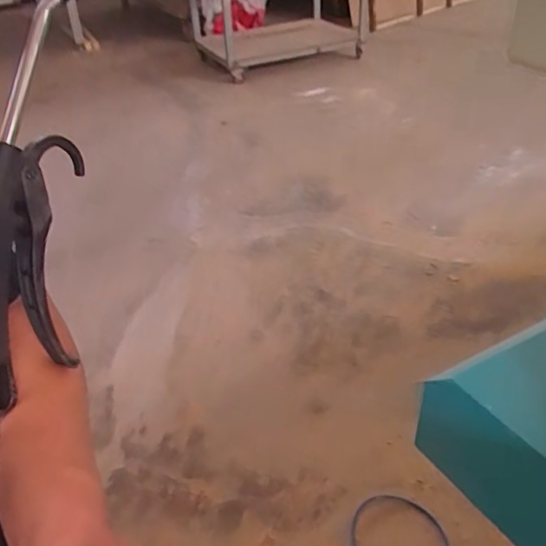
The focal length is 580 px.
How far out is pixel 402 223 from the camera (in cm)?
232.6

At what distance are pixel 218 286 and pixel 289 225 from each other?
0.40 m

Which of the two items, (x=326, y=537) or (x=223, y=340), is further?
(x=223, y=340)

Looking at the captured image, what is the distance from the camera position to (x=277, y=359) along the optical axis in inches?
71.90

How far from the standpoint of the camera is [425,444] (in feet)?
3.29

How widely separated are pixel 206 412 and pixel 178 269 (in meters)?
0.70

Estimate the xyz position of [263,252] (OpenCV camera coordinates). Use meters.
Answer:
(-0.038, -0.079, 2.279)

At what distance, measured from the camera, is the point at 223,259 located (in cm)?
227.0

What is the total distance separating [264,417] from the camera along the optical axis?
166.4 centimetres

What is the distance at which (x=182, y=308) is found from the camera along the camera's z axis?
6.858 feet

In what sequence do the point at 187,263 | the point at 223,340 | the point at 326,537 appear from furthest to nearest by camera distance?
the point at 187,263
the point at 223,340
the point at 326,537

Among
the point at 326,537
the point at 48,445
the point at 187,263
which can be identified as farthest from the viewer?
the point at 187,263

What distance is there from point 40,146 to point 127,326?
5.790 ft

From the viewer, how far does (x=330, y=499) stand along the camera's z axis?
4.860 ft

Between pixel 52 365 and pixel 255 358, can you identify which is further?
pixel 255 358

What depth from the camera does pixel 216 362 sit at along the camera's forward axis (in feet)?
6.05

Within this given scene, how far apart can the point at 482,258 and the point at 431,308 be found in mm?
330

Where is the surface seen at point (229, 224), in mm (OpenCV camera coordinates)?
(-185, -204, 2408)

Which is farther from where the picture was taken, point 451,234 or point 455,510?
point 451,234

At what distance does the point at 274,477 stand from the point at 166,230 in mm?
1173

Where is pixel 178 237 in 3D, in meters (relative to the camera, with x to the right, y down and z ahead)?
(-0.386, -0.146, 2.345)

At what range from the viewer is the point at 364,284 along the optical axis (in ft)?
6.92

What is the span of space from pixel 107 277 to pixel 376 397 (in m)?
1.09
